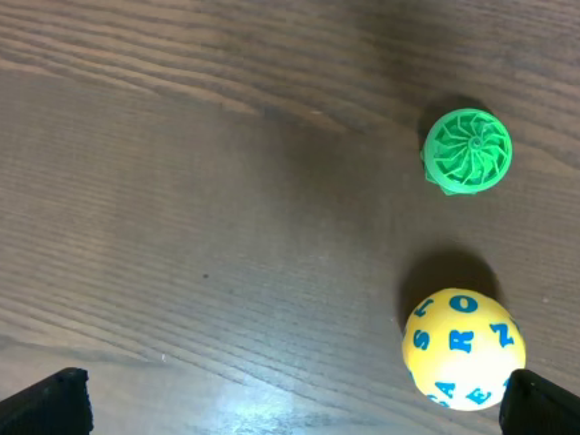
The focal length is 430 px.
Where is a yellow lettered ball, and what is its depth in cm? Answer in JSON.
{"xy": [464, 345], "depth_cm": 21.8}
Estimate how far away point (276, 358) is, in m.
0.287
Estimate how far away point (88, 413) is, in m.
0.097
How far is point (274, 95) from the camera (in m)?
0.299
